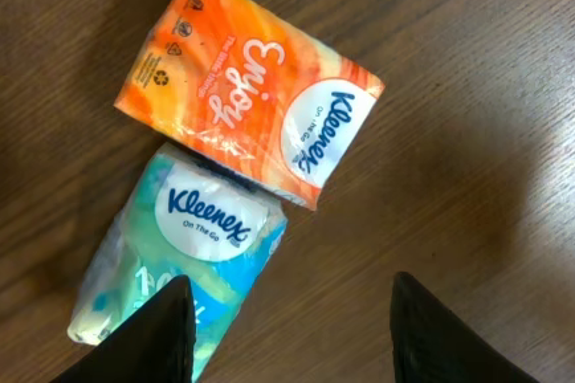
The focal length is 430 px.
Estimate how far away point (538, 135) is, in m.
0.188
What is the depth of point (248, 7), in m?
0.135
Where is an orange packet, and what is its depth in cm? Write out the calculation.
Location: (236, 85)
Edges: (150, 33), (347, 146)
Apparent size = sqrt((347 - 150)**2 + (146 - 33)**2) = 227 px
Real size ~ 7.4 cm
Depth = focal length * real size / apparent size = 430 * 7.4 / 227 = 14.0 cm
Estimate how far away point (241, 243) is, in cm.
14.8
